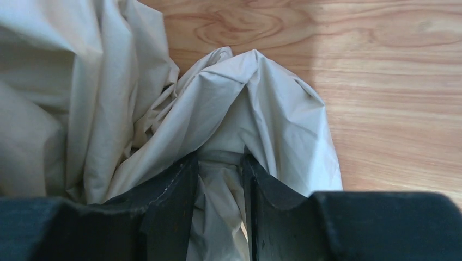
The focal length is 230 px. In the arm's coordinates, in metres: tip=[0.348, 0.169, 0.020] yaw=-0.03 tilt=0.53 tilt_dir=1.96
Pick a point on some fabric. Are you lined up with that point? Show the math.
Fabric: at (103, 119)
Spot straight below the gripper: (219, 157)
Error right in the image ≈ -0.047 m
Error up in the image ≈ 0.037 m
Image right, in the arm's axes = (cos(yaw), sin(yaw)) = (cos(-0.03), sin(-0.03)) = (1.000, -0.030)
Image up, in the arm's axes = (-sin(yaw), cos(yaw)) = (0.030, 1.000)
Move = error right × image right + error up × image up = -0.047 × (1.000, -0.030) + 0.037 × (0.030, 1.000) = (-0.046, 0.038) m
New position = tip + move = (0.348, 0.169) + (-0.046, 0.038) = (0.302, 0.207) m
Length of the move = √((-0.046)² + 0.038²) = 0.060 m
Lined up (within 0.02 m)? 0.060 ≥ 0.02, so no
